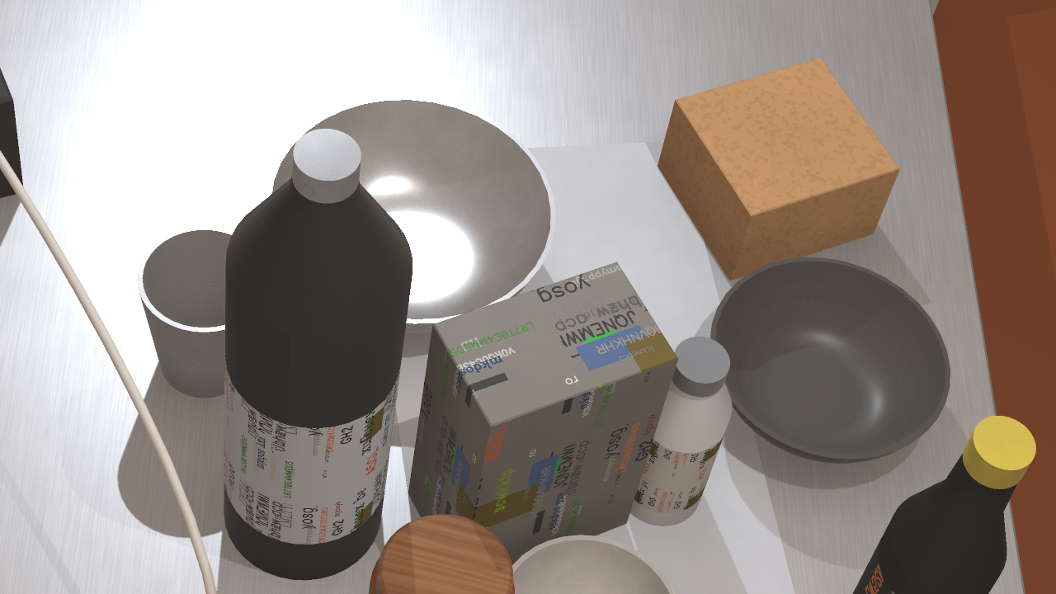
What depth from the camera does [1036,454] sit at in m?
2.135

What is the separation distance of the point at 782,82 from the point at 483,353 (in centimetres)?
36.8

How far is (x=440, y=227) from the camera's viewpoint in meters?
1.298

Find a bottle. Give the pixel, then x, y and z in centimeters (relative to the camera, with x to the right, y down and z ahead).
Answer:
(312, 365), at (-10.1, 3.2, 97.9)

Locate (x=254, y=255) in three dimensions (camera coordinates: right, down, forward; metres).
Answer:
(-0.125, -0.019, 0.960)

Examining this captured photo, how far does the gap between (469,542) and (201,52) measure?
473mm

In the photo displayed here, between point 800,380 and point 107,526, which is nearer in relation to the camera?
point 107,526

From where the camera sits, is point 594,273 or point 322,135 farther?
point 594,273

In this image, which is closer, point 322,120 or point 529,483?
point 529,483

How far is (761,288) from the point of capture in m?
1.263

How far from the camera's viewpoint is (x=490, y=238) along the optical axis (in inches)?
50.81

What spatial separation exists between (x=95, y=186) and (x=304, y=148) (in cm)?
40.2

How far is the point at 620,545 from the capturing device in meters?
1.140

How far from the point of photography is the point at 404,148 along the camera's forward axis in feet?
4.285

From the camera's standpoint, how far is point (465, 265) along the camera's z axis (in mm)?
1283

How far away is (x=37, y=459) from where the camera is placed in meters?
1.172

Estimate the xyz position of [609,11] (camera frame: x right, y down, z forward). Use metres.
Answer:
(0.056, -0.195, 1.432)

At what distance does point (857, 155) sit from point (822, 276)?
3.20 inches

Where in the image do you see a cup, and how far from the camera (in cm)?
(188, 299), 121.4 cm
